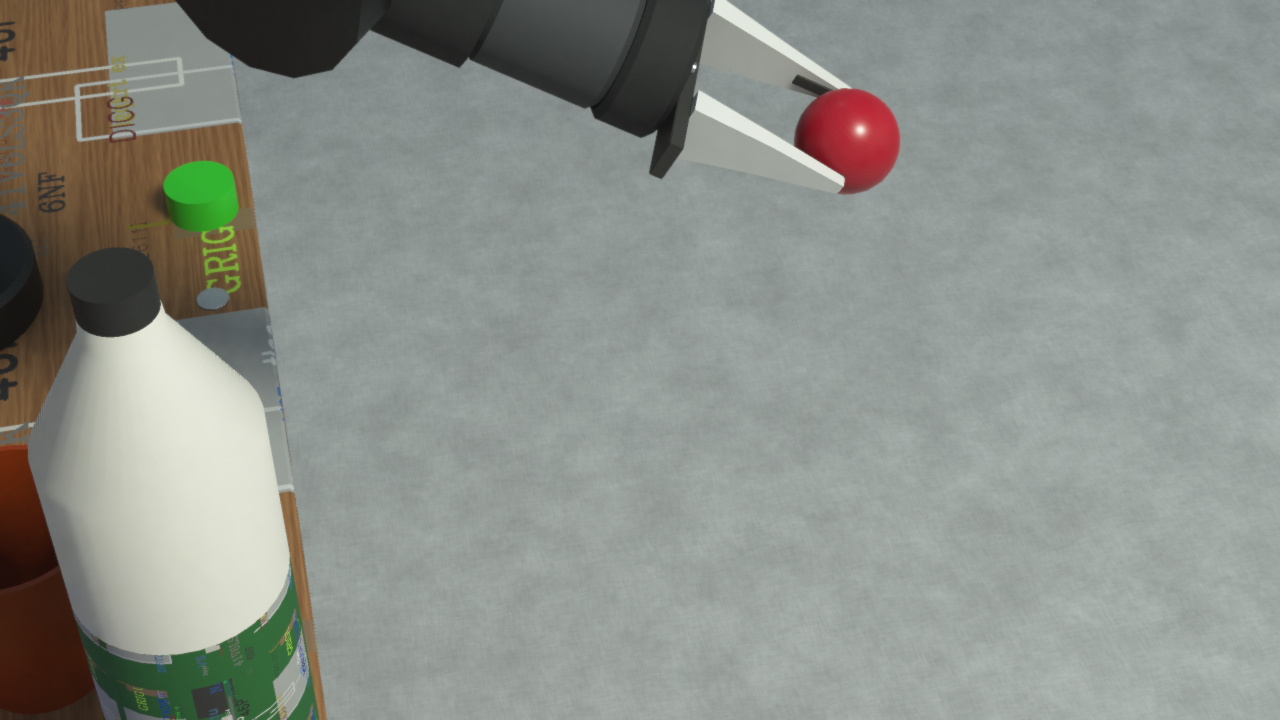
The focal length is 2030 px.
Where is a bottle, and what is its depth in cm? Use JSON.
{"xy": [166, 513], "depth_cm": 73.0}
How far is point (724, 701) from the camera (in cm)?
183.8
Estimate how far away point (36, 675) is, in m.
0.927
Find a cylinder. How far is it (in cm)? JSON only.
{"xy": [201, 196], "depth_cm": 120.1}
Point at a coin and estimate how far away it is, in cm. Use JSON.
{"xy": [212, 299], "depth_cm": 116.3}
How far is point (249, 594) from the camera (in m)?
0.783
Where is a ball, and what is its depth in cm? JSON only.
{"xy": [850, 137], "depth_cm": 79.7}
